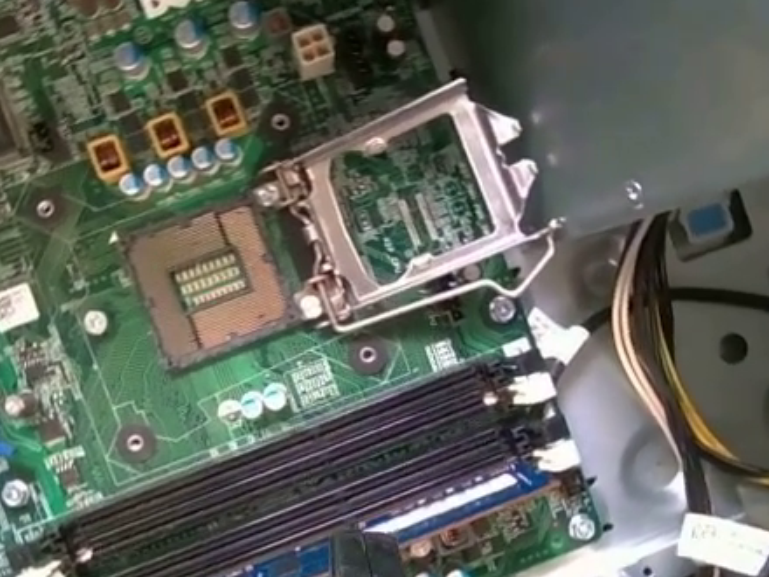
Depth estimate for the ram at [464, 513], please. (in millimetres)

181mm

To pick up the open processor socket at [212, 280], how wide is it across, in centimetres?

4cm

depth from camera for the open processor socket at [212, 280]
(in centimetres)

21cm

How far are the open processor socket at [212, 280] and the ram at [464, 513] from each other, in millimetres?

98mm

